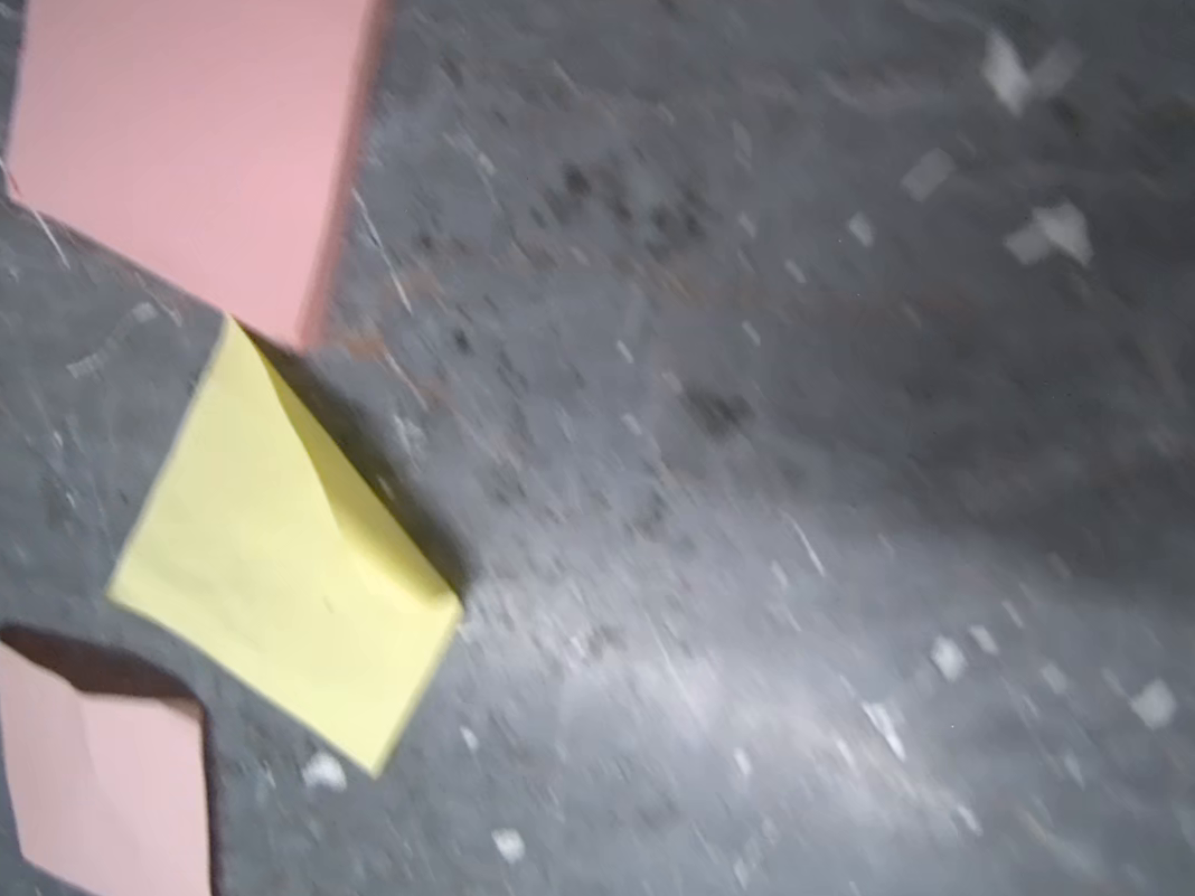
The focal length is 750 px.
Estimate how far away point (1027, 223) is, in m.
0.124
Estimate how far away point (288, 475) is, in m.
0.169
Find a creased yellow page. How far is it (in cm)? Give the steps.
Pixel: (267, 563)
Endpoints: (168, 457), (448, 644)
Apparent size = √((448 - 168)² + (644 - 457)²) = 337 px
Actual size ≈ 7.8 cm
Distance from the camera = focal length · actual size / apparent size = 750 · 7.8 / 337 = 17.4 cm
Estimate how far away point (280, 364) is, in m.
0.165
